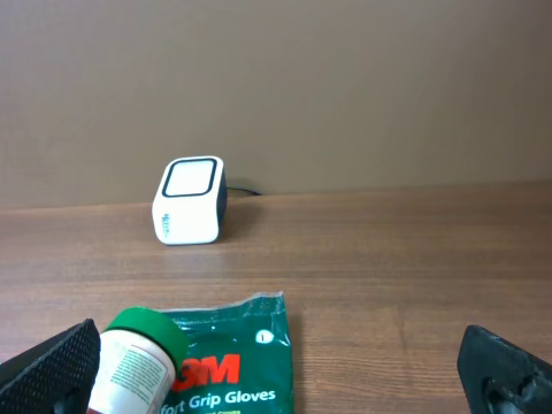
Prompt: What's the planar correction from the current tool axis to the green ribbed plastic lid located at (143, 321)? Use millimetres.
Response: Go 104mm left and 126mm down.

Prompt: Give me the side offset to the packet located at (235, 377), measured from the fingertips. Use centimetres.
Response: Estimate: 3.5cm left.

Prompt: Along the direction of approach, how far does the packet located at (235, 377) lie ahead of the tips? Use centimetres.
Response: Looks like 13.7cm.

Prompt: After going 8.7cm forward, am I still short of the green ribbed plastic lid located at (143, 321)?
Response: Yes

